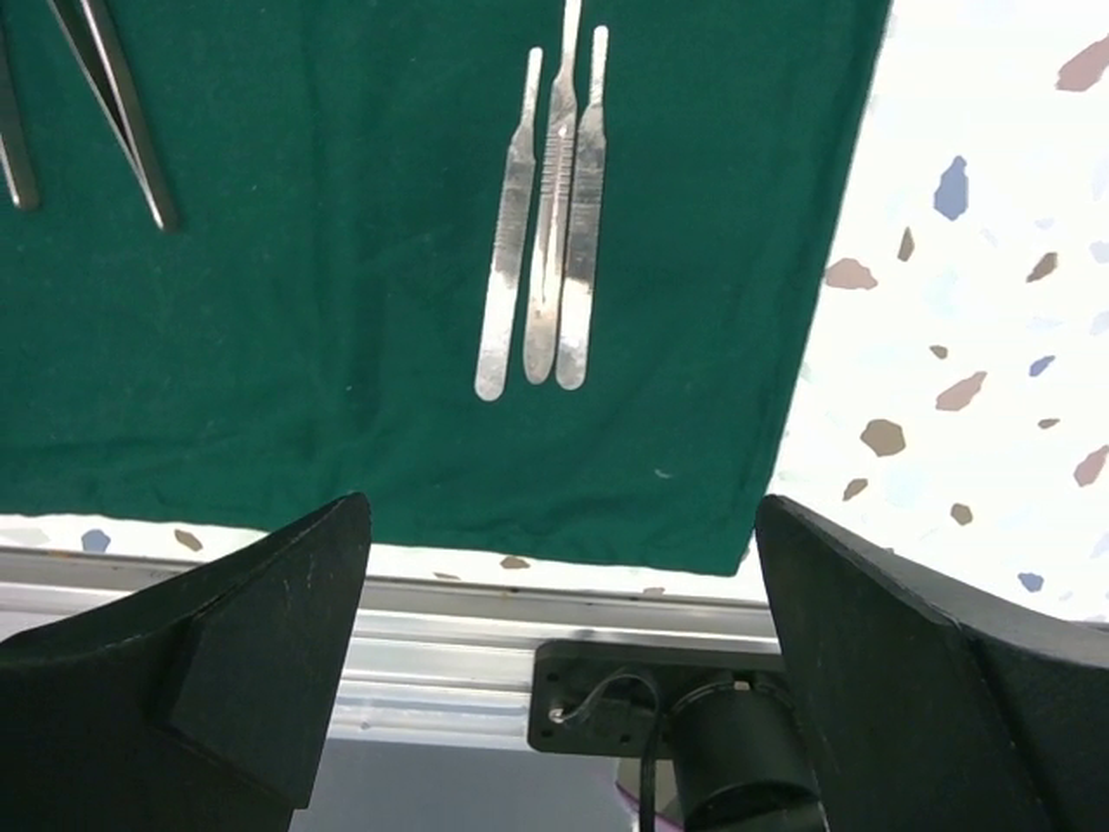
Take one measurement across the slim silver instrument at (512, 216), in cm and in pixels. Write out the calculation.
Physical size ≈ 12.5 cm
Edge pixels: (487, 399), (536, 48)
Size in pixels = √((536 − 487)² + (399 − 48)²) = 354 px
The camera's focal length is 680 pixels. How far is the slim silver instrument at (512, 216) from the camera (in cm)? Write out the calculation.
Depth = focal length × physical size ÷ size in pixels = 680 × 12.5 ÷ 354 = 24.0 cm
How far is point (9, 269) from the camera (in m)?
0.24
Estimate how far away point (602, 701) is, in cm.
34.2
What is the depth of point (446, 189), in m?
0.24
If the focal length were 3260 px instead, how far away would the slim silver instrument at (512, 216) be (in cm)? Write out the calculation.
Depth = focal length × physical size ÷ size in pixels = 3260 × 12.5 ÷ 354 = 115.1 cm
